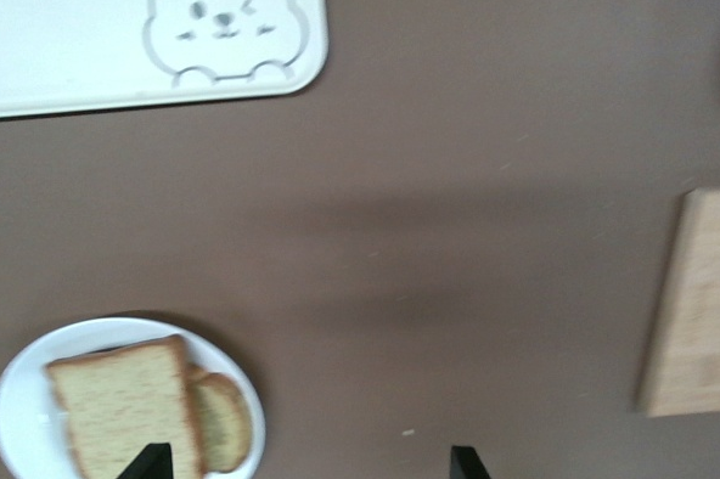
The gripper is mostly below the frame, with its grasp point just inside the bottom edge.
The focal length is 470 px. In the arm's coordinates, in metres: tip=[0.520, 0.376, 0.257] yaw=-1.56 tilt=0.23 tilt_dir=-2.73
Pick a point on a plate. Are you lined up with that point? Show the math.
Plate: at (26, 417)
Going straight down, the gripper lands at: (303, 259)
Offset right in the picture ~ -0.248 m
Offset up in the picture ~ -0.125 m
Picture right, in the arm's axes = (cos(yaw), sin(yaw)) = (cos(-1.56), sin(-1.56)) = (0.011, -1.000)
Picture up, in the arm's axes = (-sin(yaw), cos(yaw)) = (1.000, 0.011)
Move = offset right * picture right + offset up * picture up = -0.248 * (0.011, -1.000) + (-0.125) * (1.000, 0.011) = (-0.128, 0.247) m
New position = tip + move = (0.520, 0.376) + (-0.128, 0.247) = (0.392, 0.623) m
Distance to move = sqrt((-0.128)**2 + 0.247**2) = 0.278 m
Lined up (within 0.02 m)? 0.278 >= 0.02, so no
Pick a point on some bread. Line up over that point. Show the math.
Bread: at (127, 399)
Going straight down, the gripper lands at: (303, 259)
Offset right in the picture ~ -0.144 m
Offset up in the picture ~ -0.091 m
Picture right, in the arm's axes = (cos(yaw), sin(yaw)) = (cos(-1.56), sin(-1.56)) = (0.011, -1.000)
Picture up, in the arm's axes = (-sin(yaw), cos(yaw)) = (1.000, 0.011)
Move = offset right * picture right + offset up * picture up = -0.144 * (0.011, -1.000) + (-0.091) * (1.000, 0.011) = (-0.093, 0.143) m
New position = tip + move = (0.520, 0.376) + (-0.093, 0.143) = (0.427, 0.519) m
Distance to move = sqrt((-0.093)**2 + 0.143**2) = 0.171 m
Lined up before moving (within 0.02 m)? 0.171 >= 0.02, so no
